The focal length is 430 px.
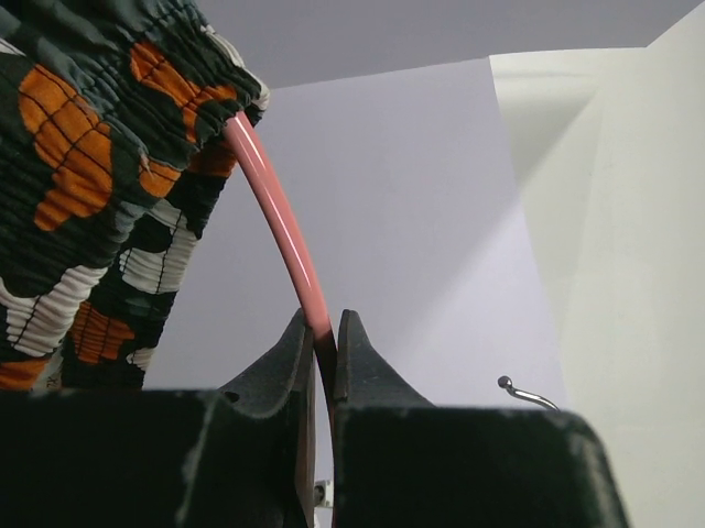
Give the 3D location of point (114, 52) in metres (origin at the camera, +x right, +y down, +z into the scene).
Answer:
(-0.048, -0.044, 0.087)

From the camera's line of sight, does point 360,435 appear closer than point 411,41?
Yes

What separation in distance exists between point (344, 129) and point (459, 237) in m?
0.276

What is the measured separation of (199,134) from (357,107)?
0.713 m

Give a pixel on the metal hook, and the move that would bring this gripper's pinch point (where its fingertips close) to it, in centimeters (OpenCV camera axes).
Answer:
(527, 394), offset (31.0, 20.3, 59.0)

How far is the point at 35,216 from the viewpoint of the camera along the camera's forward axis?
0.090m

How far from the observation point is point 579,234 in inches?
33.86

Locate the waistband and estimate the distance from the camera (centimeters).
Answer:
(99, 165), 8.8 centimeters

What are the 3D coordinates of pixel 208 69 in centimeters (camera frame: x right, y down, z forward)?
(-3.1, -4.3, 9.3)

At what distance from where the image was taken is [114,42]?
87 mm

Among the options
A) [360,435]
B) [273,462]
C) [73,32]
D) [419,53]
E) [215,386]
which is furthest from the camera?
[419,53]

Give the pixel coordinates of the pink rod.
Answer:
[281,220]

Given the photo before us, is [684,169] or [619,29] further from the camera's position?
[684,169]

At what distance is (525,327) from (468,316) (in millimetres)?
110

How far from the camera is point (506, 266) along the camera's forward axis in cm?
76.9

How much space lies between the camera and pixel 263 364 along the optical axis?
0.094 metres

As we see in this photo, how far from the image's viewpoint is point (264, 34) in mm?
611

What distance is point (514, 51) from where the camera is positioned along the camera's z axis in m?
0.778

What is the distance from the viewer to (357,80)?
0.767 m

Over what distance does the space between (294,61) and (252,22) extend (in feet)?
0.354
